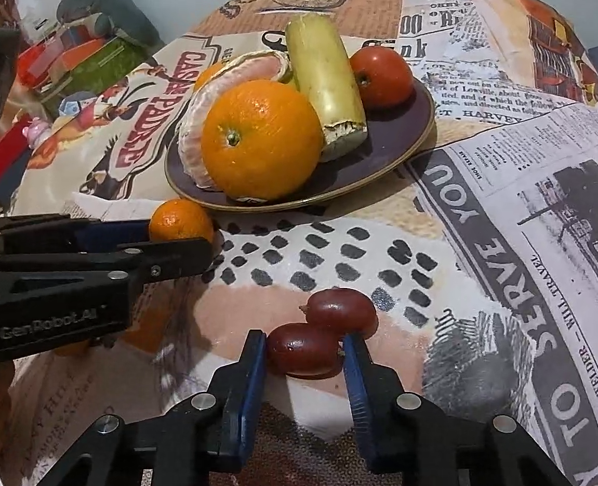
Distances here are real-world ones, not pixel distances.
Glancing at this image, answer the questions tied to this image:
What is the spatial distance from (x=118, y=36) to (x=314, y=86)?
5.240 ft

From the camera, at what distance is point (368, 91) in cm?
19.0

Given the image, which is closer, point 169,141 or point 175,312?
point 175,312

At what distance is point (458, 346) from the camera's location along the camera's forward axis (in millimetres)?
117

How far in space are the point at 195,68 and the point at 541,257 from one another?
1.460 feet

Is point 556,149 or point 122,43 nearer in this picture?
point 556,149

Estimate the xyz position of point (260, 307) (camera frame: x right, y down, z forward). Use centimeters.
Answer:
(-1.8, 2.9, 14.4)

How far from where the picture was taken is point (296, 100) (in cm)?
14.3

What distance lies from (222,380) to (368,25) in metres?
0.470

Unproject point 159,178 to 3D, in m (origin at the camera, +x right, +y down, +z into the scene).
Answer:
(-0.110, -0.053, 0.235)

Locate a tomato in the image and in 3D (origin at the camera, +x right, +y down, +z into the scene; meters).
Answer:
(381, 74), at (0.052, -0.107, 0.179)

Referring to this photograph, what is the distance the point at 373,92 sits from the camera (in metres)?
0.190

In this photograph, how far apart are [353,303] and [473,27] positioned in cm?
38.9

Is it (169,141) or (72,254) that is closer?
(72,254)

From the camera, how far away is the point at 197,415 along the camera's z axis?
6.9 centimetres

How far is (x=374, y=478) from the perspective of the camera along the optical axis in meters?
0.093

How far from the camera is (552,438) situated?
0.081 metres

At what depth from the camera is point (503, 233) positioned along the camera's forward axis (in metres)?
0.144
